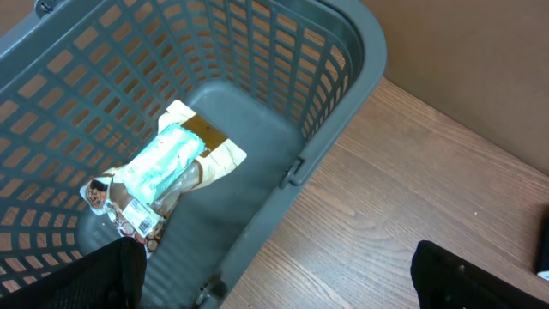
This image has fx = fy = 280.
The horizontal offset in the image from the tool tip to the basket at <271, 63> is 5 mm left.
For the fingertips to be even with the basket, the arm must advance 323 mm.
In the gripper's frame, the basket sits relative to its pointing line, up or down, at 17 mm up.
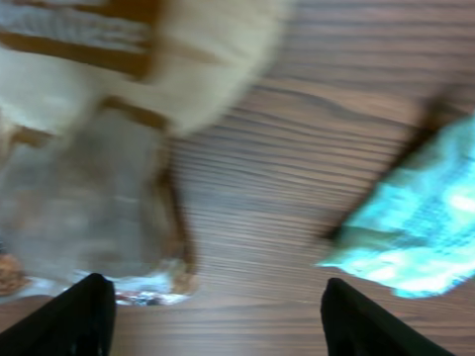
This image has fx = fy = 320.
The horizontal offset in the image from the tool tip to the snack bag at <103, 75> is 38 mm left.
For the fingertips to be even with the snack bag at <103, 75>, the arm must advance 44 mm.
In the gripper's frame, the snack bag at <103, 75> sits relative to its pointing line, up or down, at 56 mm up.
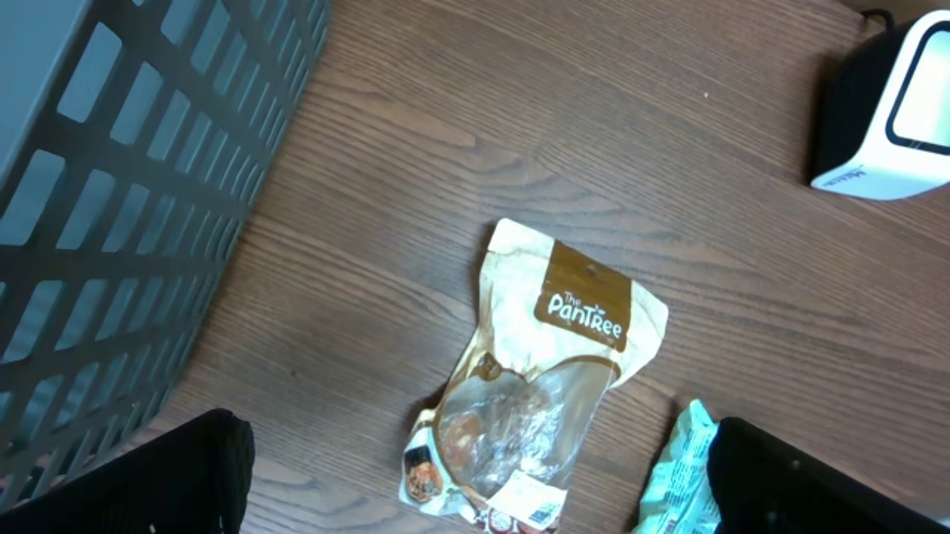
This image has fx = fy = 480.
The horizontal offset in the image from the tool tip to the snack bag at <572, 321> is 66 mm right.
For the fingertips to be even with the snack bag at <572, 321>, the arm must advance 211 mm.
